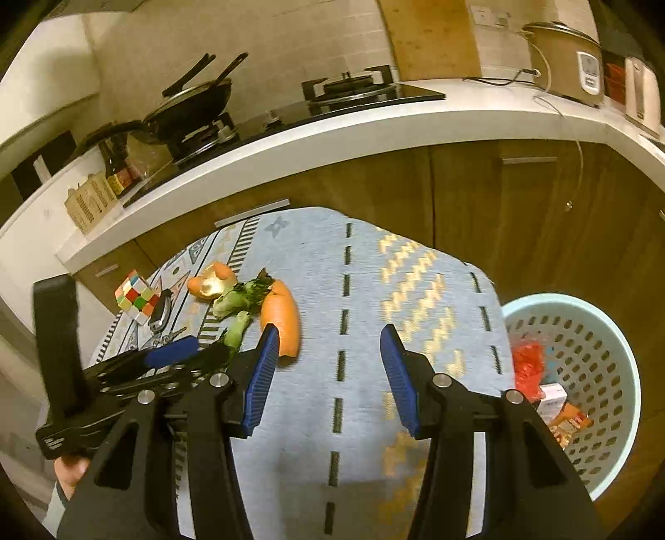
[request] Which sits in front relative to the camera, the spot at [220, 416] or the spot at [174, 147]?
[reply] the spot at [220, 416]
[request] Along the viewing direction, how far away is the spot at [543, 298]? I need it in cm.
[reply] around 23.4cm
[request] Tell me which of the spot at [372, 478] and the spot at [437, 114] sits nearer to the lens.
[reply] the spot at [372, 478]
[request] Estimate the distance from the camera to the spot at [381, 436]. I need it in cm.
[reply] around 14.4cm
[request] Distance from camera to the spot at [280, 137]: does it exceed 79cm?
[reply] nope
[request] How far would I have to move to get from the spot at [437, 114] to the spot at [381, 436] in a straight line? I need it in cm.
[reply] around 37.2cm
